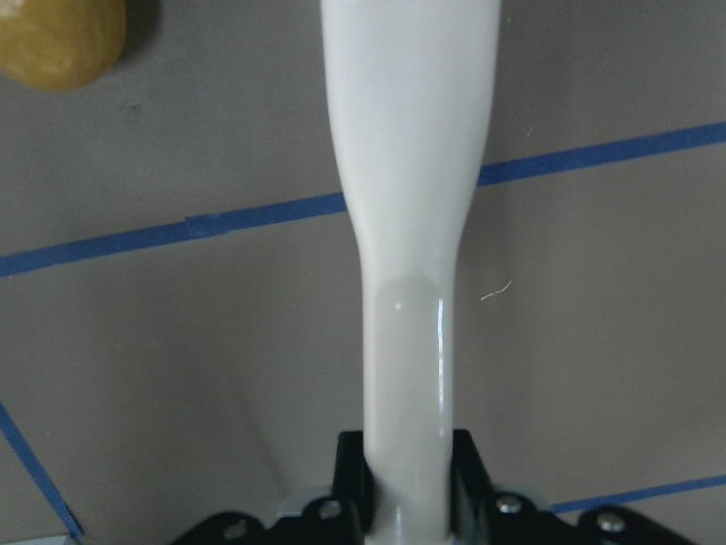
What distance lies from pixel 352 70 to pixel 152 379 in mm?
223

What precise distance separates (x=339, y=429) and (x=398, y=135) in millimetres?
225

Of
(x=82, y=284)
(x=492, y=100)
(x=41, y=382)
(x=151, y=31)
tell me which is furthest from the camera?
(x=41, y=382)

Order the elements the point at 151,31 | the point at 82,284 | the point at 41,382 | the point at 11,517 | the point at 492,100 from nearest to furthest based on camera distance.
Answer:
1. the point at 151,31
2. the point at 492,100
3. the point at 82,284
4. the point at 41,382
5. the point at 11,517

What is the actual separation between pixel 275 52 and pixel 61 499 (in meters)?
0.298

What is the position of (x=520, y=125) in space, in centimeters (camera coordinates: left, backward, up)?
(-7.0, -23.9, 6.7)

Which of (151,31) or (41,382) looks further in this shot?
(41,382)

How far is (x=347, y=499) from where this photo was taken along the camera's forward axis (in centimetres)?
11.7

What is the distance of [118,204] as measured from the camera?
0.243m

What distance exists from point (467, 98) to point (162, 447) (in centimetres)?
27.5

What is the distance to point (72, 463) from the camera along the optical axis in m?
0.314

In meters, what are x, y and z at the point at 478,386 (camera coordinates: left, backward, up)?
(-0.066, -0.307, -0.065)

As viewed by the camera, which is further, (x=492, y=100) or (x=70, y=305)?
(x=70, y=305)

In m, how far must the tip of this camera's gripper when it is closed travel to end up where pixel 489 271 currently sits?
0.137

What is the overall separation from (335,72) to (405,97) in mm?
20

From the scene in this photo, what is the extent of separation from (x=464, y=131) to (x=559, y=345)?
19.9 cm

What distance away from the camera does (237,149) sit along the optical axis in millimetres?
235

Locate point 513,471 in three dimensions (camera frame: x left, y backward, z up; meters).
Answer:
(-0.097, -0.342, -0.128)

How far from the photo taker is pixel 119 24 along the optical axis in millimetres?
189

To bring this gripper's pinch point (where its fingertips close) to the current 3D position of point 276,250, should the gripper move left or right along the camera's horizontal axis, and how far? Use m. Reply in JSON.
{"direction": "left", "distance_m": 0.056}

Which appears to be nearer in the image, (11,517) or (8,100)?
(8,100)

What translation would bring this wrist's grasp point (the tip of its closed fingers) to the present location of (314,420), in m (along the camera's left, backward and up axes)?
(0.042, -0.151, -0.029)

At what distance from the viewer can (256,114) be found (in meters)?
0.229

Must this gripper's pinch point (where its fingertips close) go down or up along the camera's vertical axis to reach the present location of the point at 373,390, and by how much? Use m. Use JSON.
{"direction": "up", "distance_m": 0.027}

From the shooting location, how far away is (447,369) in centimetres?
14.0

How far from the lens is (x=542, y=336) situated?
0.294 meters

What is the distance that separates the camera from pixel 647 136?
0.245m
